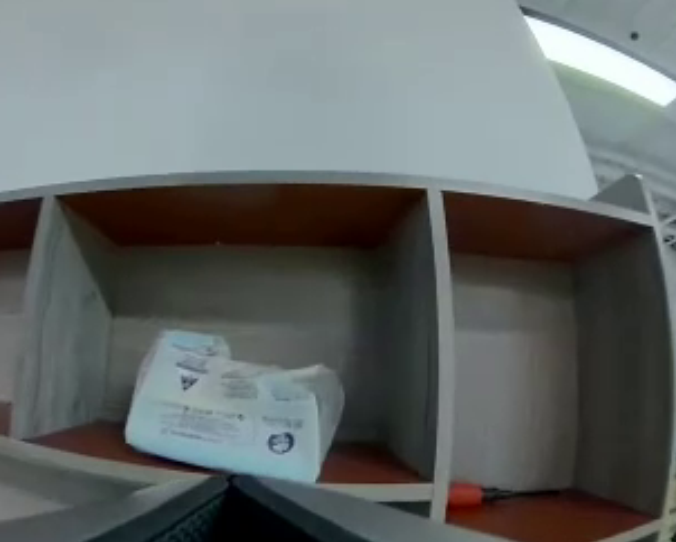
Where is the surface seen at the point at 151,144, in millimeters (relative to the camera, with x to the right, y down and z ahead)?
(-230, -172, 383)

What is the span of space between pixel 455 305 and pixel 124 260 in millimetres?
372

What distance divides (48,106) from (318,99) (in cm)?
41.7

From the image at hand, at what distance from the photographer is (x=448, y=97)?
473 millimetres

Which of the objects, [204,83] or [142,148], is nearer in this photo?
[142,148]

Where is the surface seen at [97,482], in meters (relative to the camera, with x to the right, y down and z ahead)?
(-0.246, 0.227, 0.255)

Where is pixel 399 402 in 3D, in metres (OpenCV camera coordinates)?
(0.056, 0.110, 0.285)

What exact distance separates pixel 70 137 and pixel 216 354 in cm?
40.4

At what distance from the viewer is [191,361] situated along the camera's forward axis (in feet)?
0.736

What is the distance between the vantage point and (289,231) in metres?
0.330

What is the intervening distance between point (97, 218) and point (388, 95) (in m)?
0.397

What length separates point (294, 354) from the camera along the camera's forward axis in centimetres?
33.5

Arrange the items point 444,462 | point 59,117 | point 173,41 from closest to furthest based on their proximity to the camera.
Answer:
1. point 444,462
2. point 59,117
3. point 173,41

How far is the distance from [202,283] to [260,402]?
180 mm

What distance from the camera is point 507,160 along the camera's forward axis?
0.455 m

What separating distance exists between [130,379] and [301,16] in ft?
1.911

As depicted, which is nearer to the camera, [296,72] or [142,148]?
[142,148]

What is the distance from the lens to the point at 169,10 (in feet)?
1.534

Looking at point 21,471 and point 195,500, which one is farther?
point 21,471

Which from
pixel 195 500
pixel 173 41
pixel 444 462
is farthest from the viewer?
pixel 173 41

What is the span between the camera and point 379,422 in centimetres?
32.7

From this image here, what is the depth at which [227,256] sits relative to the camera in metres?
0.352

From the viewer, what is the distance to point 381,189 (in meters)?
0.260
